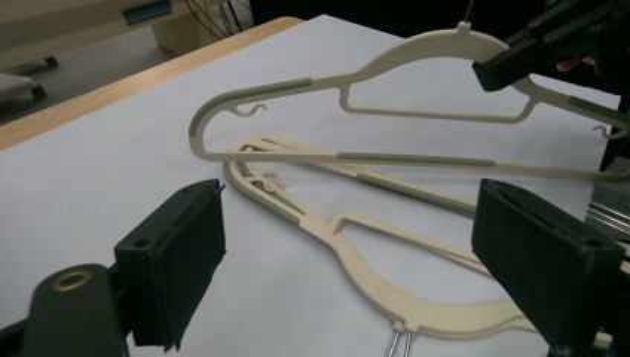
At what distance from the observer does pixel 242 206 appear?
289mm

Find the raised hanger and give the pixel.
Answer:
(297, 84)

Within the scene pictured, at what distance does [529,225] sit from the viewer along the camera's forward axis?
72 millimetres

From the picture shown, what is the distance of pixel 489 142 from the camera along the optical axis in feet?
1.163

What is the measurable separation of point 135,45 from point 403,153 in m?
2.137

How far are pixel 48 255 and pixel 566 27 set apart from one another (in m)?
0.409

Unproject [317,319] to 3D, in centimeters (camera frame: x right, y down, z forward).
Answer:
(0.1, 9.5, 21.9)

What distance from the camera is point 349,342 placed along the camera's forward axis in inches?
8.21

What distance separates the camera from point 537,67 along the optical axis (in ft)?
0.730

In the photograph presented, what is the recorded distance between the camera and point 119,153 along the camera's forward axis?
0.340m

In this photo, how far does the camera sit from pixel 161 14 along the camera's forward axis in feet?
4.552

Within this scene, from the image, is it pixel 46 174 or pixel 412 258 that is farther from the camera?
pixel 46 174

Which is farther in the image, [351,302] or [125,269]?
[351,302]

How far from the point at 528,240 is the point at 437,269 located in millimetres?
186

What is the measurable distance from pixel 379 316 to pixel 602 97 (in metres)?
0.433

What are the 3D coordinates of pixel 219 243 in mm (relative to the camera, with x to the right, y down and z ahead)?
(-27, 18, 91)

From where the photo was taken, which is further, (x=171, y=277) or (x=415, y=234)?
(x=415, y=234)

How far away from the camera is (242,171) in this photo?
12.63 inches
